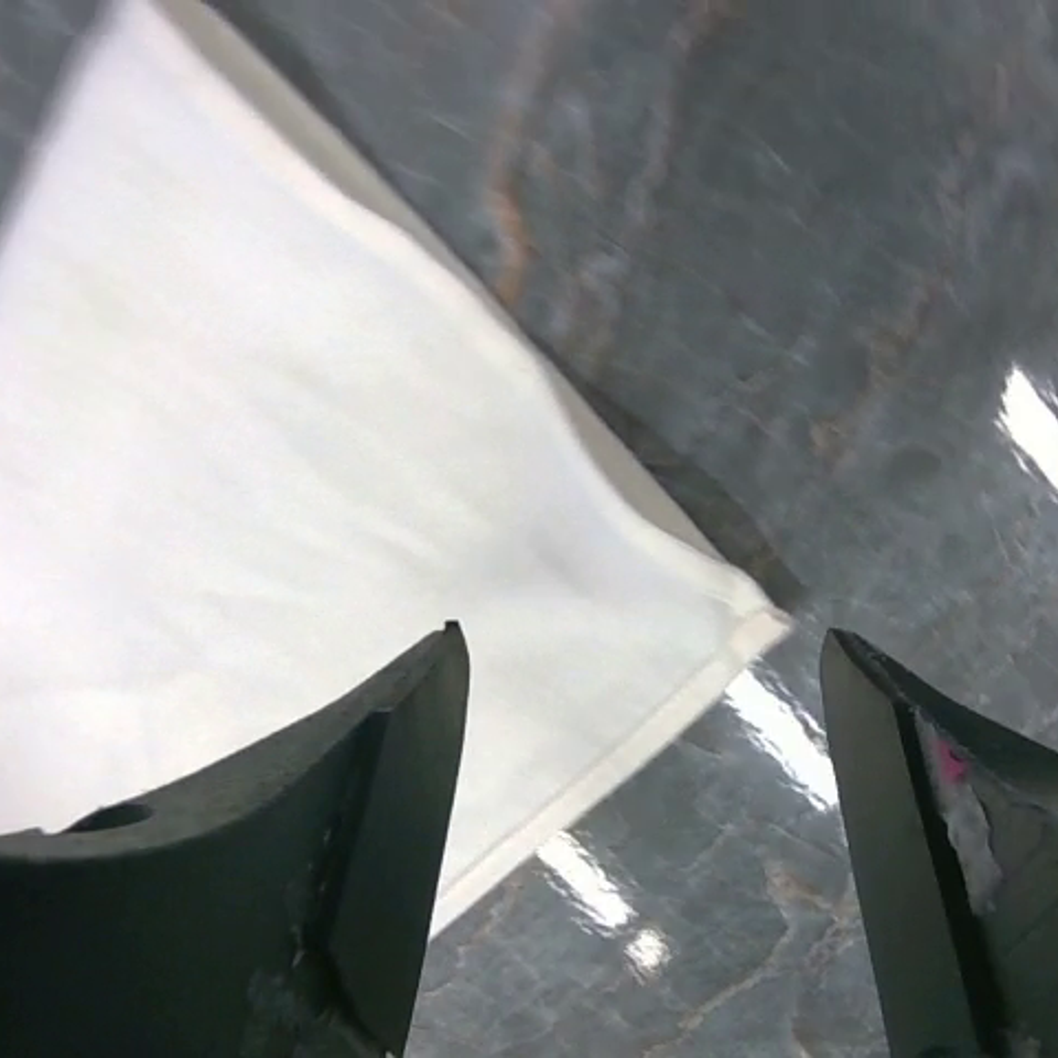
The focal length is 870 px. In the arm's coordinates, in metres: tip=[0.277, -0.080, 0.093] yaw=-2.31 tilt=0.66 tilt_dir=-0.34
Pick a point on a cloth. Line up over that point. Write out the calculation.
Cloth: at (258, 446)
Going straight down, the gripper lands at: (735, 531)
Gap right in the picture ≈ -0.145 m
Gap up in the picture ≈ 0.017 m
Picture right, in the arm's axes = (cos(yaw), sin(yaw)) = (cos(-2.31), sin(-2.31)) = (-0.674, -0.739)
Picture up, in the arm's axes = (-sin(yaw), cos(yaw)) = (0.739, -0.674)
Move = gap right × picture right + gap up × picture up = -0.145 × (-0.674, -0.739) + 0.017 × (0.739, -0.674) = (0.110, 0.096) m
New position = tip + move = (0.277, -0.080) + (0.110, 0.096) = (0.387, 0.016) m
Length of the move = √(0.110² + 0.096²) = 0.146 m
Lined up before the move (within 0.02 m)? 0.146 ≥ 0.02, so no
